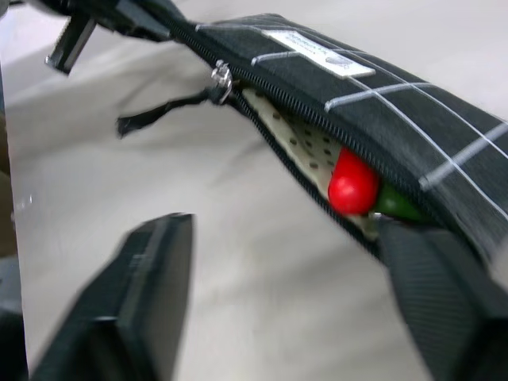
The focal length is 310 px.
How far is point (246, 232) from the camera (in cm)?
17.1
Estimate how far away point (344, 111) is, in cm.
11.2
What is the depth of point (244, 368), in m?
0.138
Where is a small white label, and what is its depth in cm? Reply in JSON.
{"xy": [339, 65], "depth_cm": 14.0}
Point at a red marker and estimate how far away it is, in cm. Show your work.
Pixel: (353, 186)
Opposite edges: (332, 177), (377, 193)
Apparent size = √((377 - 332)² + (193 - 177)²) = 48 px
Real size ≈ 1.6 cm
Distance from the camera = focal length · real size / apparent size = 310 · 1.6 / 48 = 10.3 cm
